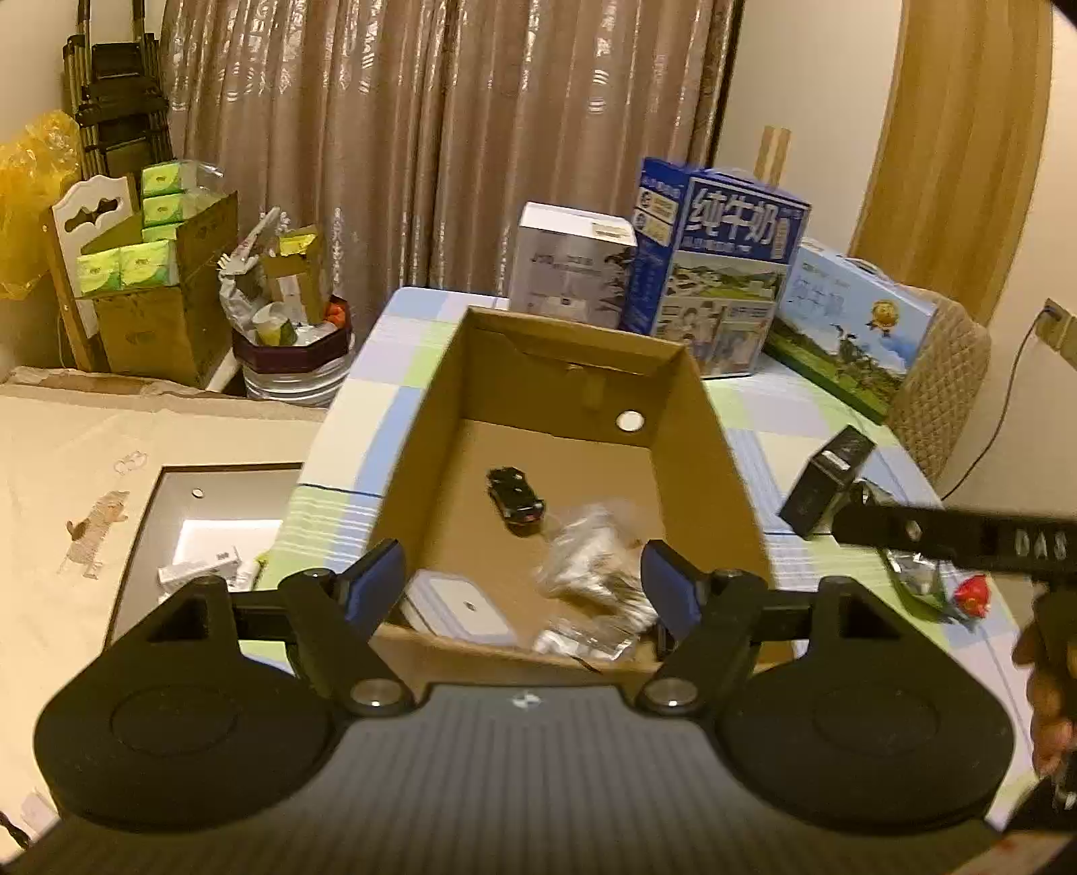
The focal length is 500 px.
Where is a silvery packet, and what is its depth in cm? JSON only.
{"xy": [586, 640], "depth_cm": 32.4}
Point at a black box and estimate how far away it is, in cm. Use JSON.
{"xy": [828, 482], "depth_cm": 41.4}
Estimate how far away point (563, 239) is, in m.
0.53
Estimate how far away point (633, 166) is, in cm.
139.4
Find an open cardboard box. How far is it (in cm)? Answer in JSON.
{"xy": [714, 431], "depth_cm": 36.0}
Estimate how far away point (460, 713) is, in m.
0.06
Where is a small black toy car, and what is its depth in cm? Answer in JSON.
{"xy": [515, 502], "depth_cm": 41.1}
